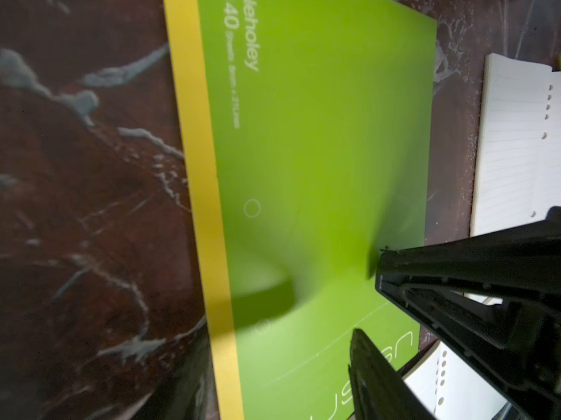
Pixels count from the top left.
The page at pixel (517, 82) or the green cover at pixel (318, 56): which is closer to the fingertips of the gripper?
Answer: green cover
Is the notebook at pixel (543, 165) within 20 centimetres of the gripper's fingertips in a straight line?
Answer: no
